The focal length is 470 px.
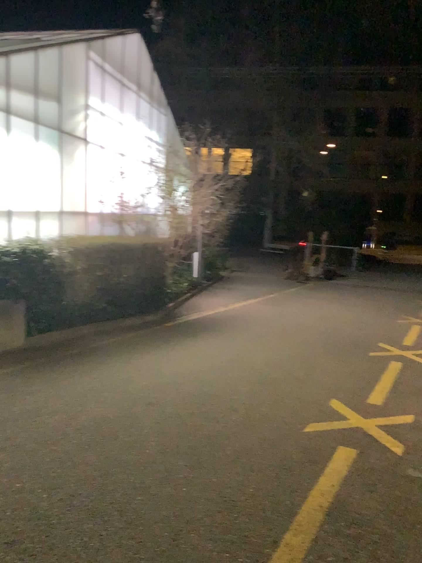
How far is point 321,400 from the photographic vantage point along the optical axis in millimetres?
4664

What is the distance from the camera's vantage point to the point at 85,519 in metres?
2.73

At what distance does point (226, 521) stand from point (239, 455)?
2.67 feet

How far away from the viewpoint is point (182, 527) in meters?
2.69

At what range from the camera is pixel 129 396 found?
470cm

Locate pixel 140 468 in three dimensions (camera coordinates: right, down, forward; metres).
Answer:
(-0.50, 1.38, 3.33)

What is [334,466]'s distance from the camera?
11.3ft

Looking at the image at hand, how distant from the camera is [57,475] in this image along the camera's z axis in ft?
10.4

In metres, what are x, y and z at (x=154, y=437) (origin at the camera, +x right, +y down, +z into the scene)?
(-0.46, 1.33, 3.83)

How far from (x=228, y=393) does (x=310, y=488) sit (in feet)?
5.81

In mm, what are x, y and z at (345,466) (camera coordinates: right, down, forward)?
(998, 1411, 3449)

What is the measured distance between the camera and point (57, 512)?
2779 millimetres

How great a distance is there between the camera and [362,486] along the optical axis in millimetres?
3197

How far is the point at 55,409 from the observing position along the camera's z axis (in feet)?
14.0
